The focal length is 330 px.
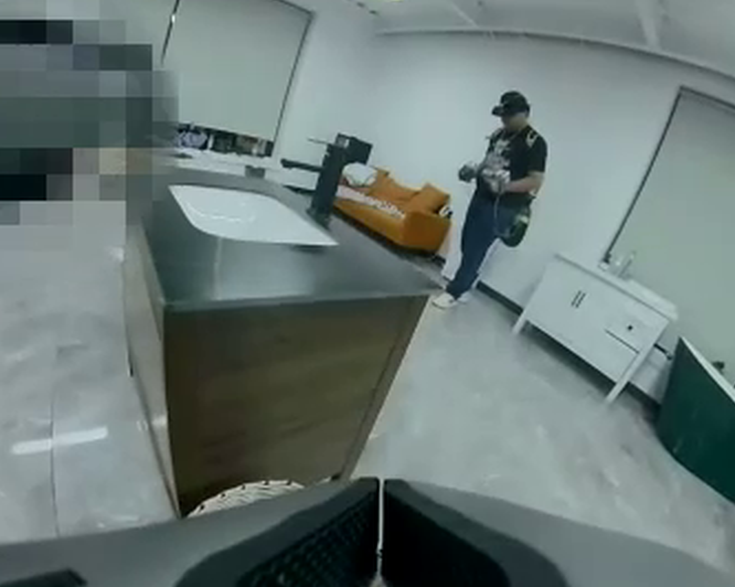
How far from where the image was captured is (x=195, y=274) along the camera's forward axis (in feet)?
1.270

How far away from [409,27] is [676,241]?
165.55 inches

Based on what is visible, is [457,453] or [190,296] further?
[457,453]

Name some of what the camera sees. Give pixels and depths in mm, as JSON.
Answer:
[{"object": "person", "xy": [510, 188], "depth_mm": 2377}]

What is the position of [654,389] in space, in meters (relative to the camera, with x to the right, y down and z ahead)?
(2.423, 0.771, 2.196)

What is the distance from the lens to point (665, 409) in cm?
180.4

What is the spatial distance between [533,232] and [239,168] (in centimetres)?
403.6

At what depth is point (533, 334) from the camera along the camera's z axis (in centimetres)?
285.1

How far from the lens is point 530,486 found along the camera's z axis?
119.9 centimetres

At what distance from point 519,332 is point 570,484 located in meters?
1.708

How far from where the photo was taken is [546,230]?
3.026 m

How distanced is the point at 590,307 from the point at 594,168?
54.52 inches

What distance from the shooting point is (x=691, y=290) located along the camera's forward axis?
2.068 m

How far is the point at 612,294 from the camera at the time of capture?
2.121 m

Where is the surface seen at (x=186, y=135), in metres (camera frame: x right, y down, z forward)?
(-2.493, -2.205, 4.151)

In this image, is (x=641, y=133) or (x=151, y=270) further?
(x=641, y=133)

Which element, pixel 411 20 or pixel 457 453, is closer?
pixel 457 453

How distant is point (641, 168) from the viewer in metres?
2.325
